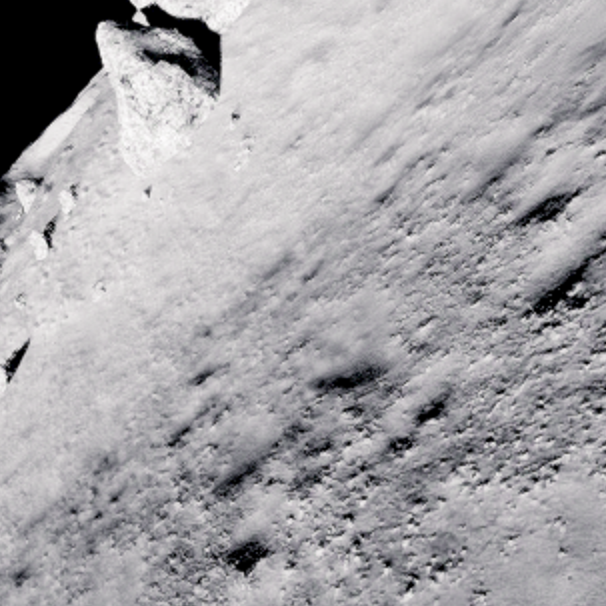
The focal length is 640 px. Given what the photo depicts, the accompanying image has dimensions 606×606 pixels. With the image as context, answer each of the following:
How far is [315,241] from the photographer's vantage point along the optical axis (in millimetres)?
9609

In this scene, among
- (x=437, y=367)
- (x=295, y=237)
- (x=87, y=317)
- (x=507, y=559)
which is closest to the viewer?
(x=507, y=559)

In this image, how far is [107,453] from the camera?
35.0 ft

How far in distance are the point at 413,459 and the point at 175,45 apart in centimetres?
1322

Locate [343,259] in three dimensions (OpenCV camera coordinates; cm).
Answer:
(56, -52, 841)

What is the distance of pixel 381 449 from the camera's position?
527 cm

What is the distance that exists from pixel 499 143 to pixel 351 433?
137 inches

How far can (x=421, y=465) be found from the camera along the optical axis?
187 inches

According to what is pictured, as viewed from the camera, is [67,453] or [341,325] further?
[67,453]

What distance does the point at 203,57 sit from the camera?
625 inches

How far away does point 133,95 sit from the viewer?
50.2 feet

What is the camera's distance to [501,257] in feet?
18.5

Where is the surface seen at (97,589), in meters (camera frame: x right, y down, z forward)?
(-2.45, 3.49, 7.82)

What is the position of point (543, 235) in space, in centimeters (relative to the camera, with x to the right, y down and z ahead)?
(204, -57, 531)

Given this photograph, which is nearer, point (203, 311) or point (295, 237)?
point (295, 237)

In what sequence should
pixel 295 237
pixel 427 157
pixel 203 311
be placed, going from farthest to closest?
pixel 203 311 → pixel 295 237 → pixel 427 157

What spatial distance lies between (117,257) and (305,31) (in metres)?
6.24

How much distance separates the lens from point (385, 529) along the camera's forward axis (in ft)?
15.1

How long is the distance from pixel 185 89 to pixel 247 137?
2304 millimetres

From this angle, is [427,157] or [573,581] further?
[427,157]

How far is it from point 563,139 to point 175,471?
5964mm

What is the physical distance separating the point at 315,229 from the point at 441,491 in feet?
20.0

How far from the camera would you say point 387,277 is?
7.16 metres
